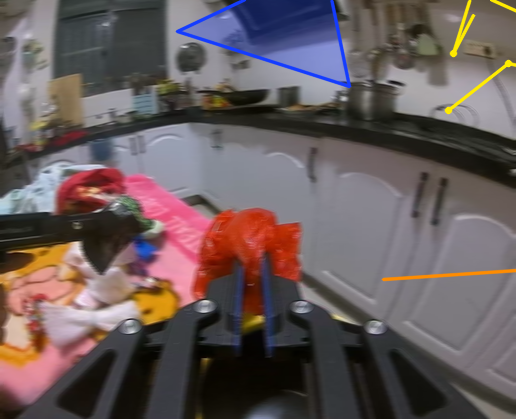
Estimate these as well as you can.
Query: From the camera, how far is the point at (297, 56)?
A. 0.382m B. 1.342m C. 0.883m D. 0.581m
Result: B
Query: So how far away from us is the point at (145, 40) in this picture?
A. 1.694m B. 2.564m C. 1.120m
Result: A
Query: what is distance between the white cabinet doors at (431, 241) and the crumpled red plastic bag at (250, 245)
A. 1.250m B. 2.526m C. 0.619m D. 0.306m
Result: C
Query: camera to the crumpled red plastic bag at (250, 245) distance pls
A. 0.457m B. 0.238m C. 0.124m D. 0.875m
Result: C
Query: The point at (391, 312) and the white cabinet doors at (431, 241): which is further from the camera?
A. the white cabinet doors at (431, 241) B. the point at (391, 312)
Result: B
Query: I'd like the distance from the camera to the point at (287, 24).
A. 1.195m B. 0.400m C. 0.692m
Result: A
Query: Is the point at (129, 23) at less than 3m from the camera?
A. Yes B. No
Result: A
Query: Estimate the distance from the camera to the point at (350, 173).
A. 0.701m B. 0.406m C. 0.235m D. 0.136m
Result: A
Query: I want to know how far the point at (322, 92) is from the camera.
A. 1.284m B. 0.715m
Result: A
